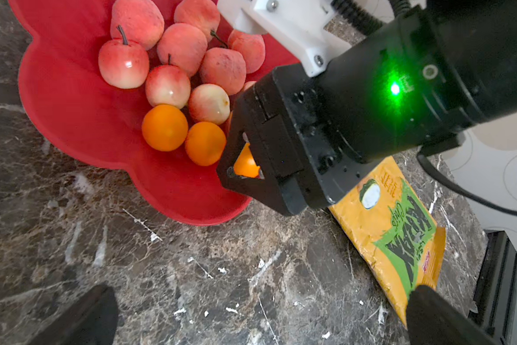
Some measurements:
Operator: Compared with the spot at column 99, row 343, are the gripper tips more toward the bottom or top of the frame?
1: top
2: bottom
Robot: 1: top
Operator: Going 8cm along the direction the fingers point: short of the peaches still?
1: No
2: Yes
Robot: 2: Yes
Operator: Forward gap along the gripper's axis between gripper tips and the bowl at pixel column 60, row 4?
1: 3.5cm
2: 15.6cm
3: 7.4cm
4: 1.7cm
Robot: 2: 15.6cm
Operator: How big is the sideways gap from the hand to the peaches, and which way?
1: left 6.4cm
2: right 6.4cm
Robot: 1: left 6.4cm
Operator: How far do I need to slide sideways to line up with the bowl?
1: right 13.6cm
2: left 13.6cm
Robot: 2: left 13.6cm
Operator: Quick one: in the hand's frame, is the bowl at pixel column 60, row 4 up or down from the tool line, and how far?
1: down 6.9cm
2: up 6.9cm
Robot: 2: up 6.9cm
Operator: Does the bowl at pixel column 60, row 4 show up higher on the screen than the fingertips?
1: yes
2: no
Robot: 1: yes
